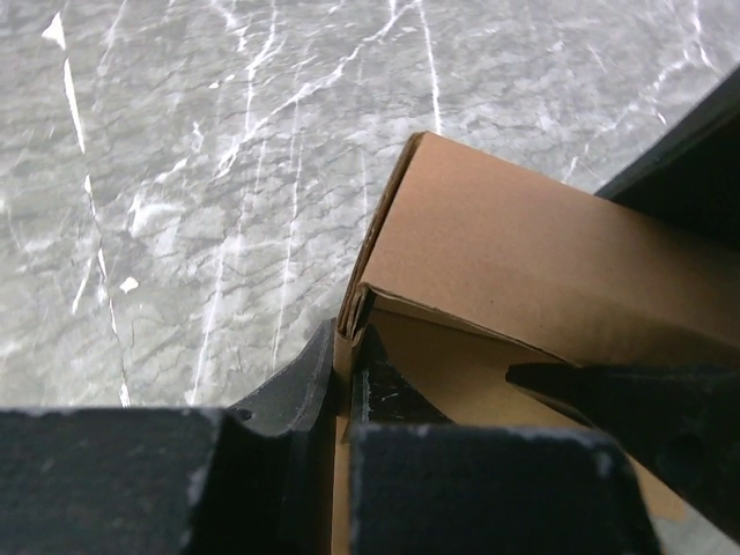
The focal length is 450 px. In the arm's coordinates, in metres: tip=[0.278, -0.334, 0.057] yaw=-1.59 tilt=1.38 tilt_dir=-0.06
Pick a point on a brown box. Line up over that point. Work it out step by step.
Brown box: at (494, 266)
Where the gripper would land: (350, 334)
Offset right in the image: about 0.021 m
Offset up in the image: about -0.007 m, ignoring height (the point only appears above the landing spot because of the viewpoint)
Image right, in the arm's axes = (cos(yaw), sin(yaw)) = (cos(-1.59), sin(-1.59)) = (-0.019, -1.000)
Image up, in the arm's axes = (-sin(yaw), cos(yaw)) = (1.000, -0.019)
Move = offset right * image right + offset up * image up = 0.021 * (-0.019, -1.000) + (-0.007) * (1.000, -0.019) = (-0.007, -0.021) m
Goal = tip + move = (0.278, -0.334) + (-0.007, -0.021) = (0.271, -0.355) m
Distance to move = sqrt((-0.007)^2 + (-0.021)^2) = 0.022 m
Lined up already (within 0.02 m)? 0.022 >= 0.02, so no
